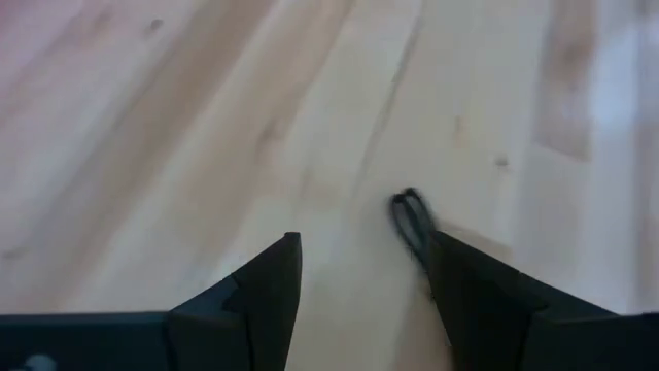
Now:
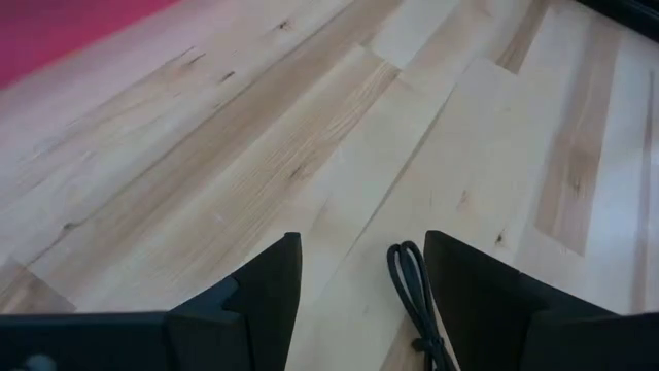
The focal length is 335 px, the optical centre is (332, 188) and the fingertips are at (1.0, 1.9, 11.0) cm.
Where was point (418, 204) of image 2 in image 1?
[411, 142]
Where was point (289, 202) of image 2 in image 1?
[269, 170]
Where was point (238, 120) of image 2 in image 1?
[183, 80]
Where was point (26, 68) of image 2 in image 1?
out of view
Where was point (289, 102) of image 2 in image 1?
[239, 48]
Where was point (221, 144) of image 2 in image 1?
[172, 115]
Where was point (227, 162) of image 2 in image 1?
[184, 136]
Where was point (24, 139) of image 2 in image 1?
out of view
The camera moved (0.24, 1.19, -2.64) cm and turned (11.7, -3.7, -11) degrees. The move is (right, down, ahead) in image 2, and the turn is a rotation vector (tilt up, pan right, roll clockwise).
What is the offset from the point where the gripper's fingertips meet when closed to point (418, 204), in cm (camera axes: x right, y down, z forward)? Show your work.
Match in image 1: (411, 142)
Lens distortion: small
Corrected for the turn = (411, 142) rotated by (-11.7, 3.7, 11) degrees = (435, 228)
Parallax in y = 228 - 204 = 24 px
Pixels from centre = 228 - 188 = 40 px
Depth = (focal length * move down - pixels from centre * move ahead) / parallax = (335 * 1.19 - 40 * (-2.64)) / 24 = (398.65 - (-105.6)) / 24 = 504.25 / 24 = 21.0 cm
Right of the camera = (x - centre x) * depth / focal length = (418 - 332) * 21.0 / 335 = 5.4 cm
Down from the camera = (y - centre y) * depth / focal length = (204 - 188) * 21.0 / 335 = 1.0 cm
Offset = (right, down, depth) - fingertips = (5.4, 1.0, 21.0) - (1.0, 1.9, 11.0) = (4.4, -0.9, 10.0) cm
Between the fingers? no
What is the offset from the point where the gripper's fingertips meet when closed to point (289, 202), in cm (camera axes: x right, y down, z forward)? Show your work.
Match in image 1: (269, 170)
Lens distortion: small
Corrected for the turn = (269, 170) rotated by (-11.7, 3.7, 11) degrees = (289, 229)
Parallax in y = 229 - 202 = 27 px
Pixels from centre = 229 - 188 = 41 px
Depth = (focal length * move down - pixels from centre * move ahead) / parallax = (335 * 1.19 - 41 * (-2.64)) / 27 = (398.65 - (-108.24)) / 27 = 506.89 / 27 = 18.8 cm
Right of the camera = (x - centre x) * depth / focal length = (289 - 332) * 18.8 / 335 = -2.4 cm
Down from the camera = (y - centre y) * depth / focal length = (202 - 188) * 18.8 / 335 = 0.8 cm
Offset = (right, down, depth) - fingertips = (-2.4, 0.8, 18.8) - (1.0, 1.9, 11.0) = (-3.4, -1.1, 7.8) cm
Between the fingers? no
